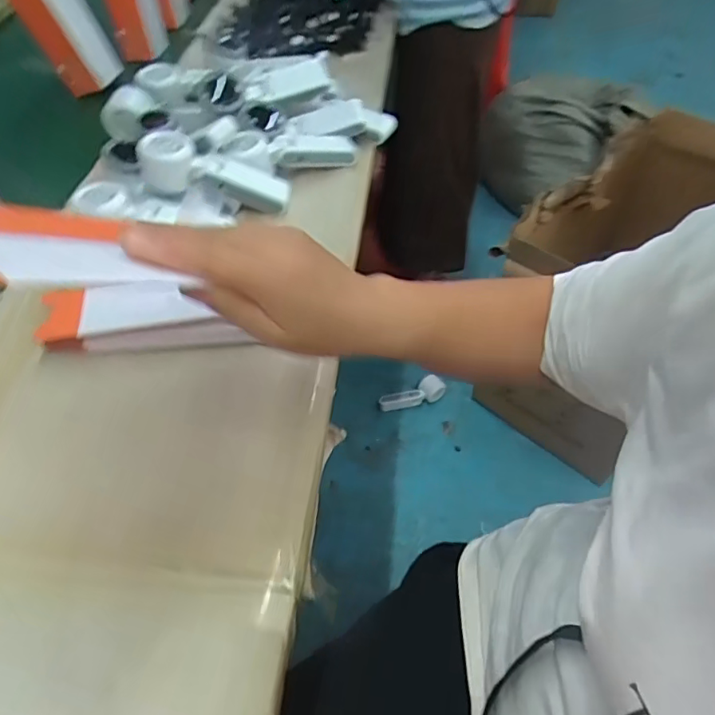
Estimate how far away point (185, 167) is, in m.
0.599
